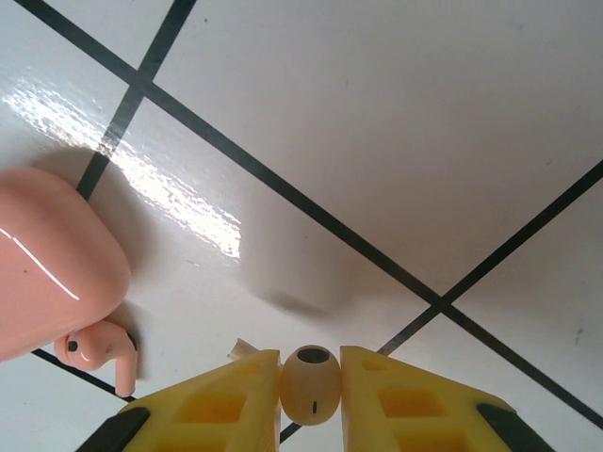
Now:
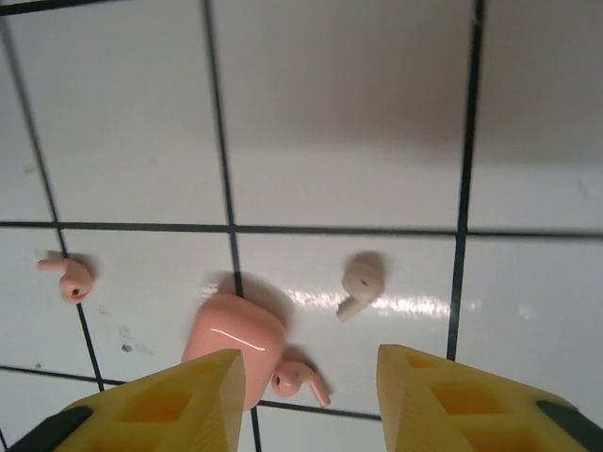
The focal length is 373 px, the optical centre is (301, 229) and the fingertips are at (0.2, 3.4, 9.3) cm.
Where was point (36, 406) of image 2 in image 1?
out of view
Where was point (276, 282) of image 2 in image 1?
[156, 207]
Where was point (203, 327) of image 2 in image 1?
out of view
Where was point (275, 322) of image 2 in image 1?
[122, 265]
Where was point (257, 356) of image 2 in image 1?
[62, 302]
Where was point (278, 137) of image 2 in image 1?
out of view
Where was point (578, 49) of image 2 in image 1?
out of view
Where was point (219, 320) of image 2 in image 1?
[22, 222]
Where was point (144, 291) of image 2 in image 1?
out of view
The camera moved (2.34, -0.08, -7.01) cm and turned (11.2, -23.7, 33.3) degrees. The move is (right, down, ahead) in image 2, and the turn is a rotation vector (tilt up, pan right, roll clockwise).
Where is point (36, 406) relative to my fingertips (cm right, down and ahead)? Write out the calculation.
In image 1: out of view, so can't triangulate
Depth ~ 24.9 cm
Right of the camera ~ -17.9 cm
Down from the camera ~ 11.9 cm
Offset = (right, down, depth) - fingertips = (-17.9, 11.9, 24.9) - (0.2, 3.4, 9.3) = (-18.1, 8.5, 15.6) cm
Between the fingers? no
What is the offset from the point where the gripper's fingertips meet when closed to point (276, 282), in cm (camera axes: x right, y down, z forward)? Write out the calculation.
In image 1: (156, 207)
Lens distortion: small
With the camera's turn undone = (156, 207) rotated by (-11.2, 23.7, -33.3) degrees = (340, 313)
Parallax in x = 340 - 276 = 64 px
Pixels from centre = 340 - 301 = 39 px
Depth = (focal length * move right - pixels from centre * move ahead) / parallax = (373 * 2.34 - 39 * (-7.01)) / 64 = (872.82 - (-273.39)) / 64 = 1146.21 / 64 = 17.9 cm
Right of the camera = (x - centre x) * depth / focal length = (276 - 301) * 17.9 / 373 = -1.2 cm
Down from the camera = (y - centre y) * depth / focal length = (282 - 229) * 17.9 / 373 = 2.5 cm
Offset = (right, down, depth) - fingertips = (-1.2, 2.5, 17.9) - (0.2, 3.4, 9.3) = (-1.4, -0.9, 8.6) cm
Between the fingers? no
